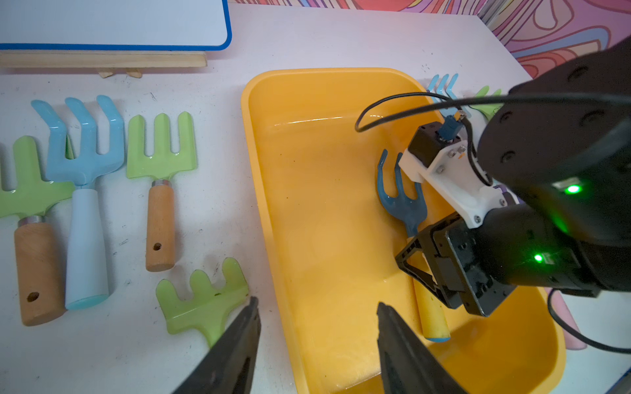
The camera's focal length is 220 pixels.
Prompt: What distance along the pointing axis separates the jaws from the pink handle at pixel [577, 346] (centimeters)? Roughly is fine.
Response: Roughly 9 cm.

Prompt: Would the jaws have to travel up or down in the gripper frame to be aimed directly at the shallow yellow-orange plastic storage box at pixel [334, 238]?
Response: Down.

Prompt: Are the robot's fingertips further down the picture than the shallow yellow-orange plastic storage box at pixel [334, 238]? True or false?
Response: True.

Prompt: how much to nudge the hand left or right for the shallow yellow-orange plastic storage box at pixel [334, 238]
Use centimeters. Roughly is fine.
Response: Right by 2 cm.

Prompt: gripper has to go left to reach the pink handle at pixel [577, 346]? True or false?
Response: False.

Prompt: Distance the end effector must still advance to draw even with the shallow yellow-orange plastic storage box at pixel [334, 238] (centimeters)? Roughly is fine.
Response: Roughly 15 cm.

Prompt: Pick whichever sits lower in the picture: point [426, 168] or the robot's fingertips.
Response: The robot's fingertips.

